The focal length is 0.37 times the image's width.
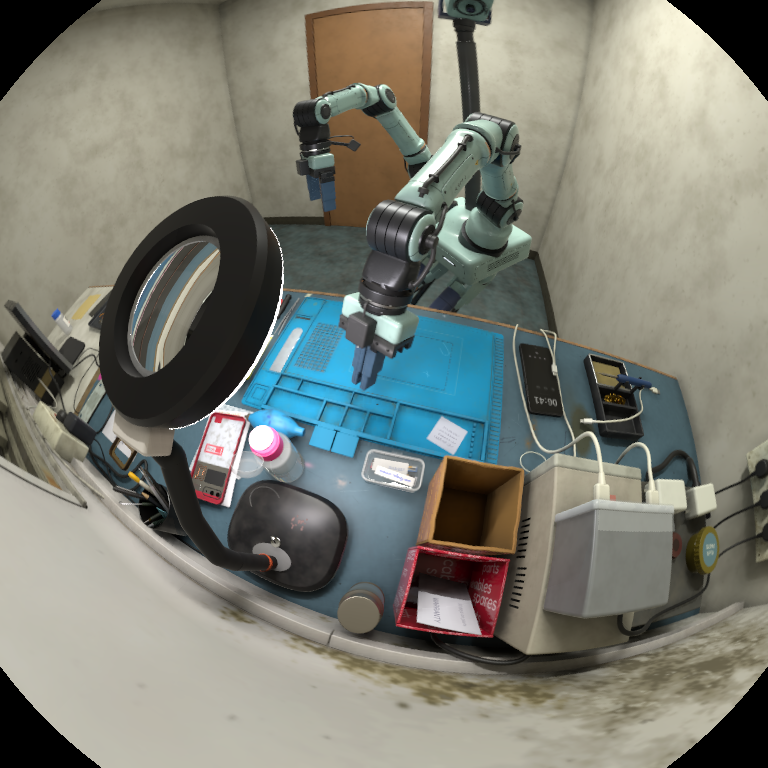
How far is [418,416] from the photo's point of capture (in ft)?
1.52

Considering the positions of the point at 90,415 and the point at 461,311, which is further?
the point at 461,311

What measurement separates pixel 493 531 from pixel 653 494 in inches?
8.03

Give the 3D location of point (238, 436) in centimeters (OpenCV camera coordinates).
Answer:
(-24.3, 8.8, 43.3)

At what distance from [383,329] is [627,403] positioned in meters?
0.56

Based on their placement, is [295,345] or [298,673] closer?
[298,673]

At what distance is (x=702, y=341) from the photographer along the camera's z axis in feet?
1.35

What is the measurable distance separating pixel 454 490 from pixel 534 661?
0.27 m

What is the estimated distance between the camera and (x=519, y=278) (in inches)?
77.14

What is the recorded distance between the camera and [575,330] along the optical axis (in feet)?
4.18

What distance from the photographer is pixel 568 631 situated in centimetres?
14.7

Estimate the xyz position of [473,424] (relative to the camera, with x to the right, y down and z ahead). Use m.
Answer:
(0.146, 0.066, 0.451)

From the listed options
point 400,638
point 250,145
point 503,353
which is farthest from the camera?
point 250,145

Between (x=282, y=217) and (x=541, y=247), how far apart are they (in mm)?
2454

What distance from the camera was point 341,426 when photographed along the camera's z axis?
17.80 inches

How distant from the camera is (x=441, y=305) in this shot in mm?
974

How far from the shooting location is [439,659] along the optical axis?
18.1cm

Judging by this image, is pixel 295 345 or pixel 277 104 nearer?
pixel 295 345

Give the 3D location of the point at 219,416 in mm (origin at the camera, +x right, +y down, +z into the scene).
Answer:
(-293, 58, 453)

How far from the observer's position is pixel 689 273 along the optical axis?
448mm

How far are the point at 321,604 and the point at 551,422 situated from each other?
1.563 ft

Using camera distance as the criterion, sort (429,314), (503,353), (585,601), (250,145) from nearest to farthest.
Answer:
(585,601)
(503,353)
(429,314)
(250,145)

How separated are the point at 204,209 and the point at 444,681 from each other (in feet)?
1.34
